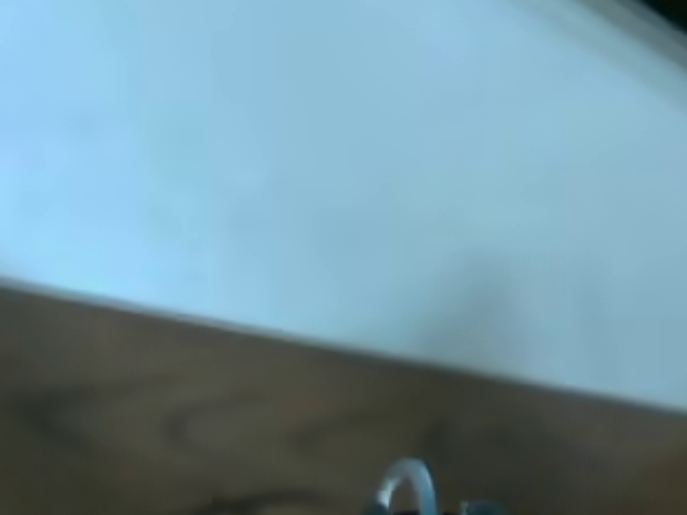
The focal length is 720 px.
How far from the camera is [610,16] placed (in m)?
0.48

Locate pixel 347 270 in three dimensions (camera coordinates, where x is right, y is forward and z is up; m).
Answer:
(0.005, 0.612, -0.012)

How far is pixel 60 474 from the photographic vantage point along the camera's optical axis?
47.5cm

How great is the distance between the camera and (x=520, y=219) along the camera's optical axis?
602 millimetres

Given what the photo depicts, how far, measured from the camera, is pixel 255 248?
57.3 cm

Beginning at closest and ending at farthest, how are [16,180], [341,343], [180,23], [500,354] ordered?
[180,23], [16,180], [341,343], [500,354]

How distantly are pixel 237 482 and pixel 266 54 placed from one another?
301mm

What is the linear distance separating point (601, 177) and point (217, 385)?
357 mm

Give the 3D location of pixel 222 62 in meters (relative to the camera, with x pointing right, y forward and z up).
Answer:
(-0.072, 0.452, 0.117)

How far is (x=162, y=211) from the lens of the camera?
20.85 inches

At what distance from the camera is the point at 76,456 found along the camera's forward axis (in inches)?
19.21

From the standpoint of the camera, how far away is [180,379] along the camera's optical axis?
56.9 centimetres

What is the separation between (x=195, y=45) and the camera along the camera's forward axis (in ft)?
1.45

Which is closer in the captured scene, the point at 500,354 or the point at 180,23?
the point at 180,23

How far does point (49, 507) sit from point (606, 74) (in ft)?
1.54

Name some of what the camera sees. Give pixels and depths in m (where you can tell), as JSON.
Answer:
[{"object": "white wall", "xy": [162, 111], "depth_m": 0.471}, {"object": "white cable", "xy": [414, 478]}]

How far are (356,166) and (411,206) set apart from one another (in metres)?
0.07

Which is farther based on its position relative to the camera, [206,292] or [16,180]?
[206,292]
